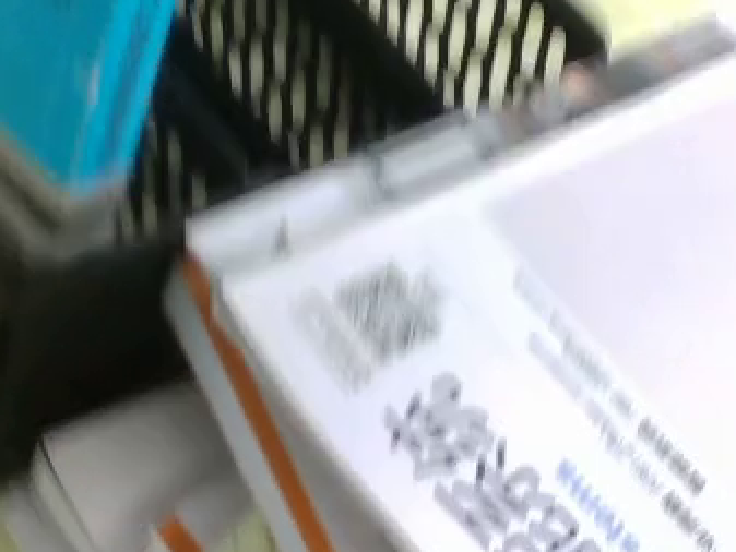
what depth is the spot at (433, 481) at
The camera is 30.7 centimetres from the spot at (433, 481).
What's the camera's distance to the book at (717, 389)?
34.7 centimetres.
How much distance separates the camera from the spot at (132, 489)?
It's about 38.7 centimetres away.
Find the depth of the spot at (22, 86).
Roughly 32.1 centimetres.
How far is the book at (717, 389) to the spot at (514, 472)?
Roughly 6.9 centimetres in a straight line.
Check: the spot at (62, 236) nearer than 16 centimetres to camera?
No.
